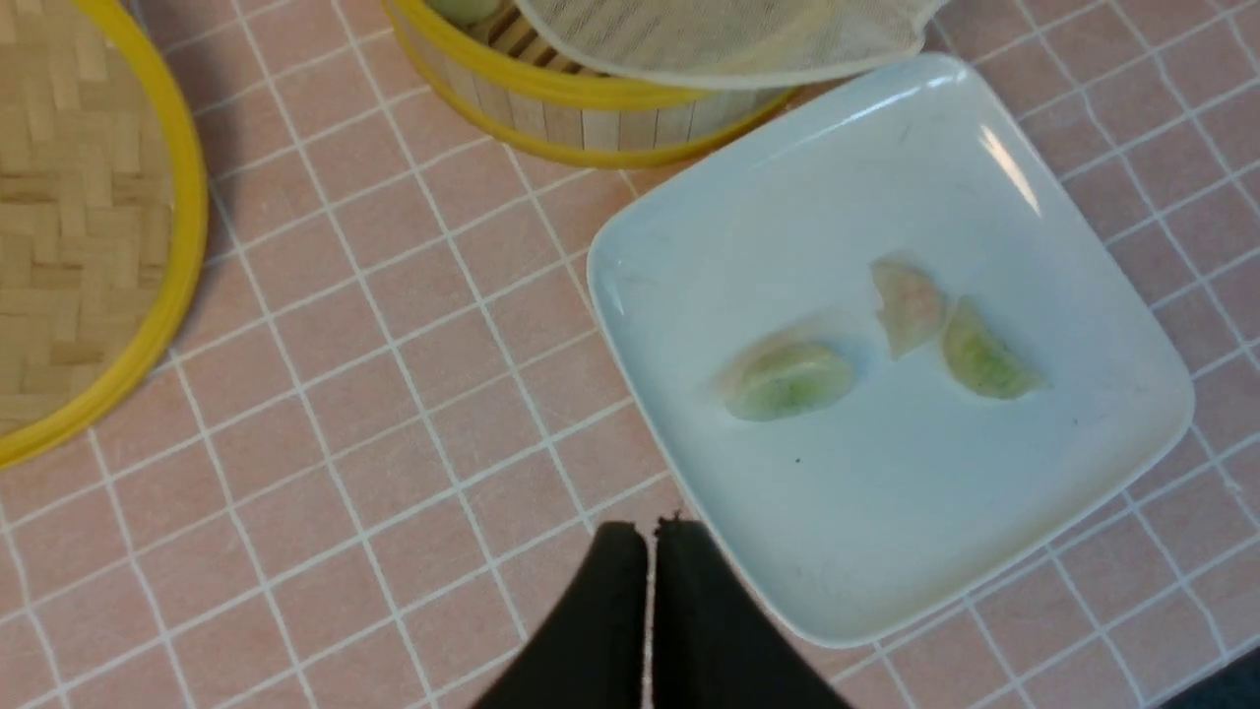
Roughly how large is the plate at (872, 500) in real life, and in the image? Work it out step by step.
Real size ≈ 24.1 cm
Opposite edges: (744, 138), (1019, 556)
Size in pixels = √((1019 - 744)² + (556 - 138)²) = 500 px
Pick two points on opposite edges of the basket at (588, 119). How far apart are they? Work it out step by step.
Real size ≈ 17.1 cm
Opposite edges: (401, 45), (726, 142)
Size in pixels = √((726 - 401)² + (142 - 45)²) = 339 px
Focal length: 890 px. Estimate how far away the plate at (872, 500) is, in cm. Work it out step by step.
Depth = focal length × real size / size in pixels = 890 × 24.1 / 500 = 42.9 cm
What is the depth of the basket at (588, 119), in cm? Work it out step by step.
Depth = focal length × real size / size in pixels = 890 × 17.1 / 339 = 44.9 cm
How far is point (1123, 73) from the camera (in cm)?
48.6
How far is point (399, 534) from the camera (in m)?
0.416
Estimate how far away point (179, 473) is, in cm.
41.9
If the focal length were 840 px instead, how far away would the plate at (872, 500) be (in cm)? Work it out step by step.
Depth = focal length × real size / size in pixels = 840 × 24.1 / 500 = 40.5 cm
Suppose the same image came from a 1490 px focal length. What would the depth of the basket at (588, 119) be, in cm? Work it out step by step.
Depth = focal length × real size / size in pixels = 1490 × 17.1 / 339 = 75.2 cm
